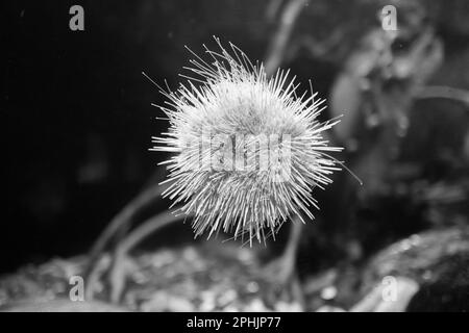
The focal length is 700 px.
Looking at this photo, what's the depth of the round urchin shell, in centimeters? Leave out the unit.
Answer:
24.4
Could you tell me the width of the round urchin shell, in centimeters? Leave out the unit.
Answer:
7.0
